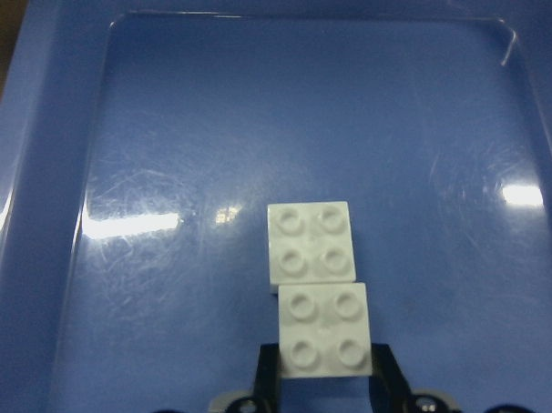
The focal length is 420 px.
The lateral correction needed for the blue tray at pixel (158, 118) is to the left.
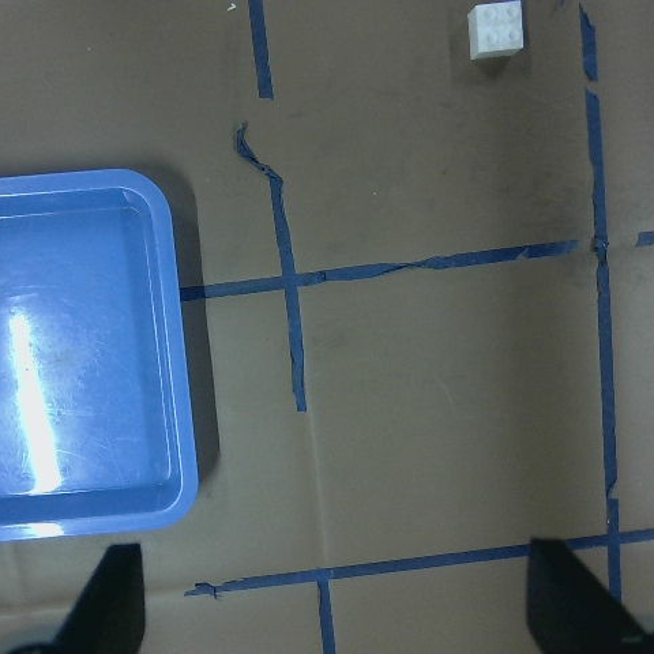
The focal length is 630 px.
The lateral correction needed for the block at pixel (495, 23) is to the right.
